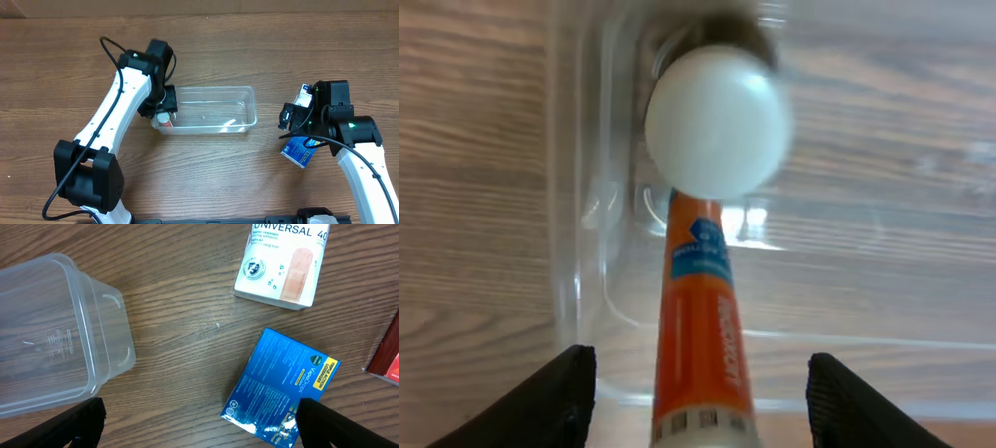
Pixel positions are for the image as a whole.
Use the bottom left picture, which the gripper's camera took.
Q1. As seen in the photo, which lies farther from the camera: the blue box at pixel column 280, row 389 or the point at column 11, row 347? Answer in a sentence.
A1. In terms of distance to the camera, between the blue box at pixel column 280, row 389 and the point at column 11, row 347 the larger belongs to the point at column 11, row 347.

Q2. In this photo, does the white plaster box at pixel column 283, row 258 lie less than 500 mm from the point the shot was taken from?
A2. yep

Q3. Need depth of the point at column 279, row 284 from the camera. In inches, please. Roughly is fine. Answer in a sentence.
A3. The point at column 279, row 284 lies at roughly 8 in from the camera.

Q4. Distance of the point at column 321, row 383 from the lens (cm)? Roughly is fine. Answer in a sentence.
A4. The depth of the point at column 321, row 383 is 20 cm.

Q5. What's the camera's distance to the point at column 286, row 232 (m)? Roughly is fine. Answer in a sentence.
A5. The point at column 286, row 232 appears at a camera distance of 0.19 m.

